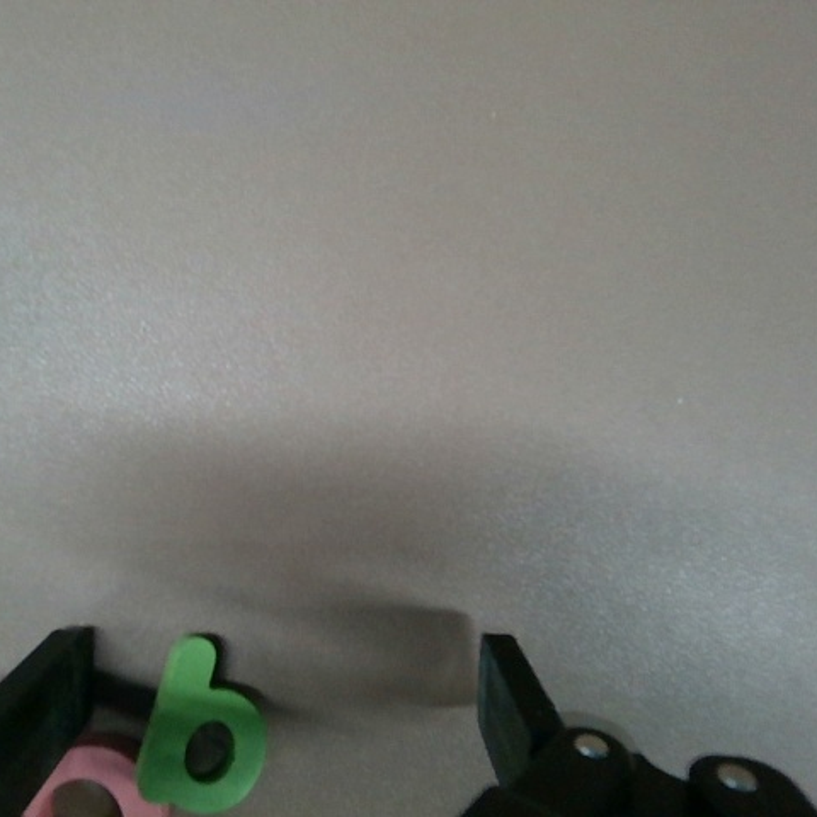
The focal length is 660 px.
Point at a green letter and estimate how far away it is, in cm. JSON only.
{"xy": [188, 702], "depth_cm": 13.8}
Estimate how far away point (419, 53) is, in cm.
15.8
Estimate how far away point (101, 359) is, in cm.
14.8
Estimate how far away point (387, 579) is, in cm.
15.0
